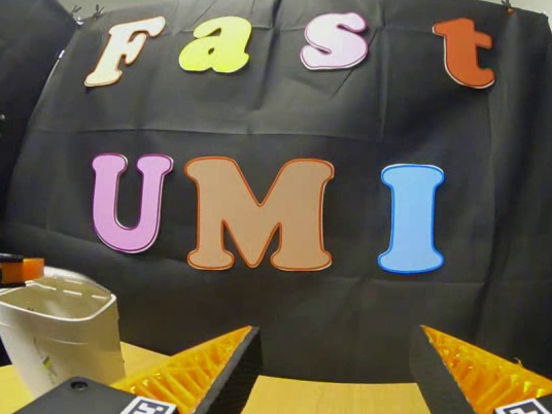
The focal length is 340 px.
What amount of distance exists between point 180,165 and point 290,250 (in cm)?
38.1

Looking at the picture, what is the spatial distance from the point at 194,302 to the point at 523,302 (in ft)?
2.778

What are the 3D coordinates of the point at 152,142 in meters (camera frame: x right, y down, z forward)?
(-0.347, -0.200, 0.889)

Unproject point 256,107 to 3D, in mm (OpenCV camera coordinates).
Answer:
(-56, -300, 871)

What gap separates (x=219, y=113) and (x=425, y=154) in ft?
1.811

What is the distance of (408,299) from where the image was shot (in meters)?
0.721

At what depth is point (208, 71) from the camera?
92.2 cm

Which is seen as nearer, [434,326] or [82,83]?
[434,326]

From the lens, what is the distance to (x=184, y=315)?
823 mm

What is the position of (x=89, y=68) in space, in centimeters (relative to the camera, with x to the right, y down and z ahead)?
(-72.5, -57.2, 102.9)

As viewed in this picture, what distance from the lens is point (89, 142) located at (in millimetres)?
934

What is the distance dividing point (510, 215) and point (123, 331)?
1.123m

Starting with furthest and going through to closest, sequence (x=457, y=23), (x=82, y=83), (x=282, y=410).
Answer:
1. (x=82, y=83)
2. (x=457, y=23)
3. (x=282, y=410)

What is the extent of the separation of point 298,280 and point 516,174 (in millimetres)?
637

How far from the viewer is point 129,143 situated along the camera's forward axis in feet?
2.960

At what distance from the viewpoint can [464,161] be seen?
0.748 m

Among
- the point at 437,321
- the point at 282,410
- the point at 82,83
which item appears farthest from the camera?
the point at 82,83

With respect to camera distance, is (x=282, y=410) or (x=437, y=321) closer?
(x=282, y=410)

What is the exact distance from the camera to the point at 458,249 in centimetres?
71.4

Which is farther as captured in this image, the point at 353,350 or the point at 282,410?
the point at 353,350

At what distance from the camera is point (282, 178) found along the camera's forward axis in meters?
0.808

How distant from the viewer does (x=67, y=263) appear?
845mm

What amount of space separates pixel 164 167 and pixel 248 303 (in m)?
0.451
